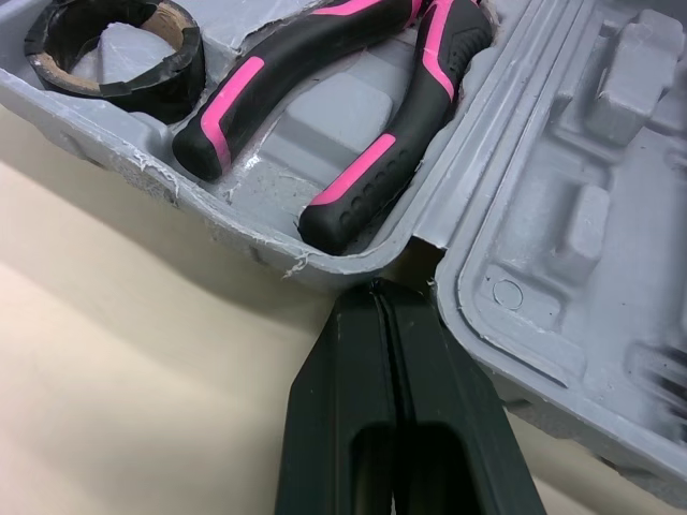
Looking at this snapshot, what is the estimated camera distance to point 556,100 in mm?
122

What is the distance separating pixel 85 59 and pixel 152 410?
9.1cm

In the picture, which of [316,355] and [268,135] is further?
[268,135]

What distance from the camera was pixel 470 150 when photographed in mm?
101

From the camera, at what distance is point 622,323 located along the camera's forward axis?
9.8 cm

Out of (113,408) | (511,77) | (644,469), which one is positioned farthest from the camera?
(511,77)

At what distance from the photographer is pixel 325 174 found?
0.354 feet

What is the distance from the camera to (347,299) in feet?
0.269

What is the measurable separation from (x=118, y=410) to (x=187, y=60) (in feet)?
0.273

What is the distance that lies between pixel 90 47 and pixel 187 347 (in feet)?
0.272

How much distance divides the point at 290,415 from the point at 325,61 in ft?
0.310

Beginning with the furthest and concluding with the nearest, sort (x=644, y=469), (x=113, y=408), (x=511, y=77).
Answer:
(x=511, y=77)
(x=113, y=408)
(x=644, y=469)

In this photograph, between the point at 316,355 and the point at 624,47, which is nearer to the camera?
the point at 316,355

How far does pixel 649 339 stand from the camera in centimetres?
9.7

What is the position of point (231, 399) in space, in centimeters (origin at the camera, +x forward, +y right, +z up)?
(9.4, -2.5, -3.2)

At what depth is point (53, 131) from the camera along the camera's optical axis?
0.311 feet

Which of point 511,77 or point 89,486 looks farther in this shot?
point 511,77

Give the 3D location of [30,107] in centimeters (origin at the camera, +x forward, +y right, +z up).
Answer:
(8.8, -6.6, 3.1)

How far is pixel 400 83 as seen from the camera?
122mm

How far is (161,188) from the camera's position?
0.085m

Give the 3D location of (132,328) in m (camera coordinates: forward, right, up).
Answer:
(0.100, -0.050, -0.018)

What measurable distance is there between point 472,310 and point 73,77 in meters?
0.101

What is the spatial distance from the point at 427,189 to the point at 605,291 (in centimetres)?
5.2
